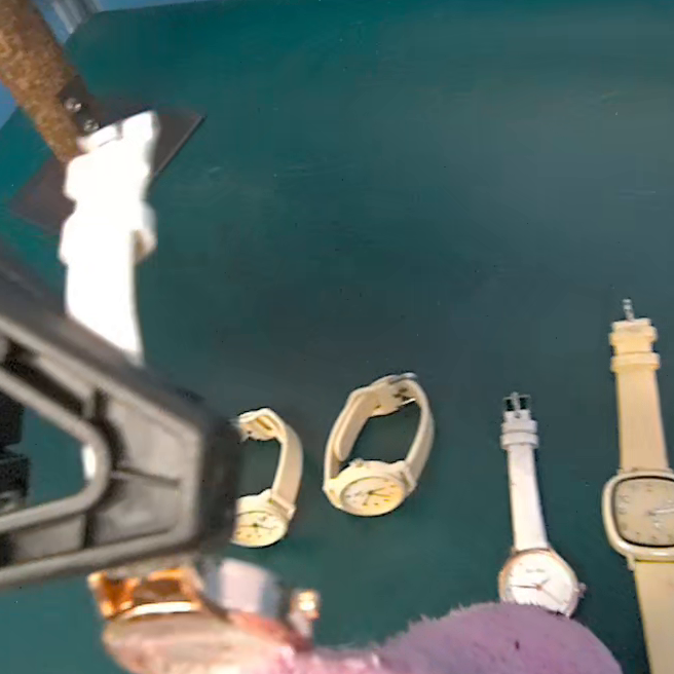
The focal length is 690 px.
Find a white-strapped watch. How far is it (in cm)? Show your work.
Pixel: (367, 487)
Edges: (356, 514), (402, 374)
Size in pixels = √((402 − 356)² + (514 − 374)²) = 147 px
Physical size ≈ 7.5 cm
Depth = focal length × physical size ÷ size in pixels = 690 × 7.5 ÷ 147 = 35.2 cm
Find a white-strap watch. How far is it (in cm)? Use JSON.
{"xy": [264, 513], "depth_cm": 33.9}
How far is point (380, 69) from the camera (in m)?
0.542
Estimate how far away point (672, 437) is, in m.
0.307
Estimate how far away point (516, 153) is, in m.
0.438
